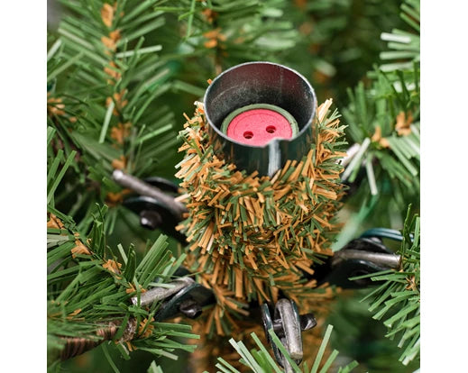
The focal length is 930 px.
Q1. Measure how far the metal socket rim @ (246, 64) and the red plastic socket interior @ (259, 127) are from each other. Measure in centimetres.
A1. 1.7

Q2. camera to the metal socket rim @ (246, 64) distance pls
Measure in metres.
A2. 0.243

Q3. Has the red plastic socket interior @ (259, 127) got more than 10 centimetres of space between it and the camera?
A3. yes

